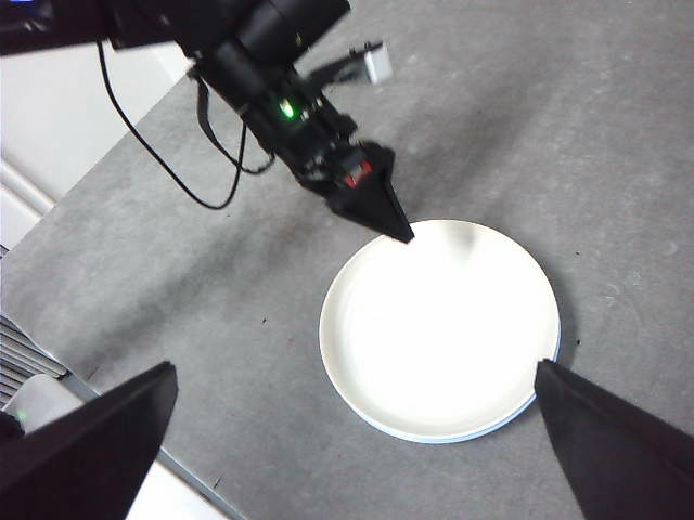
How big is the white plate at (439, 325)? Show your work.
Real size ≈ 20.5 cm
Edge pixels: (320, 332), (558, 332)
Apparent size = 558 − 320 = 238 px
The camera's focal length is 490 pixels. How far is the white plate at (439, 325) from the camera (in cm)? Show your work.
Distance from the camera = focal length × real size / apparent size = 490 × 20.5 / 238 = 42.2 cm
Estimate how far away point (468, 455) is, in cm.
37.9
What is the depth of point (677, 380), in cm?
36.0
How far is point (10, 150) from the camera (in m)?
1.240
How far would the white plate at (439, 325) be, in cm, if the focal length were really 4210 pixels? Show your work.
Distance from the camera = focal length × real size / apparent size = 4210 × 20.5 / 238 = 362.6 cm
